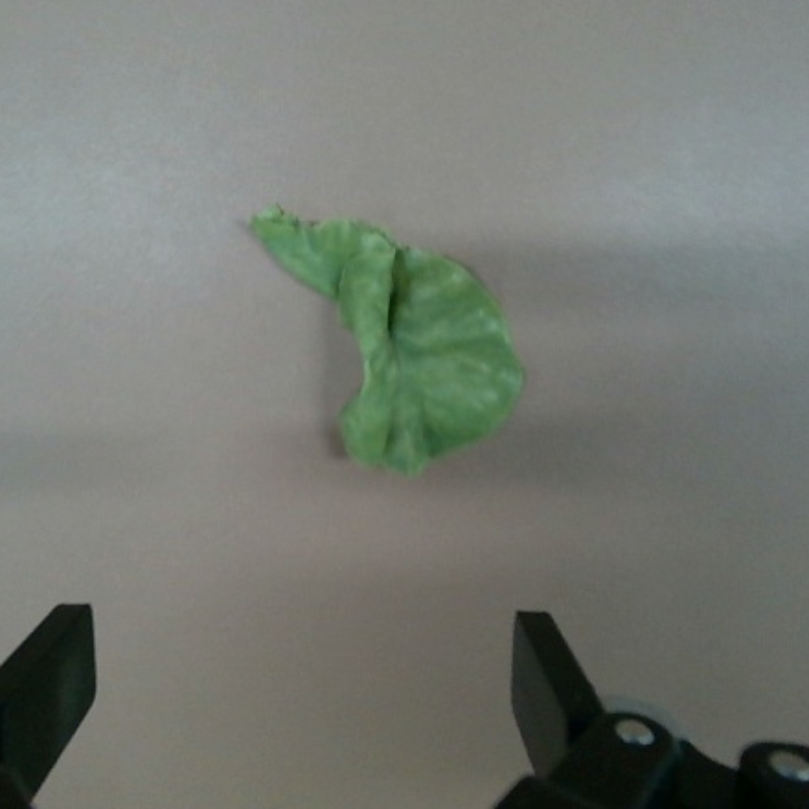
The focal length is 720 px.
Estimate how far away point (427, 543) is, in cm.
36.9
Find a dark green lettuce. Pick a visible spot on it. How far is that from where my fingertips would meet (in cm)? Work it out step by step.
Where the fingertips would meet: at (304, 645), depth ≈ 16.4 cm
Dark green lettuce: at (444, 372), depth ≈ 34.4 cm
Forward = object depth - fingertip depth = 34.4 - 16.4 = 18.0 cm
Right of the fingertips ≈ 5.6 cm
Down from the fingertips ≈ -6.4 cm
Total distance = √(forward² + right² + down²) = √(18.0² + 5.6² + (-6.4)²) = 19.9 cm
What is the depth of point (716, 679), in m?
0.390
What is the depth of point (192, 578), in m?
0.367
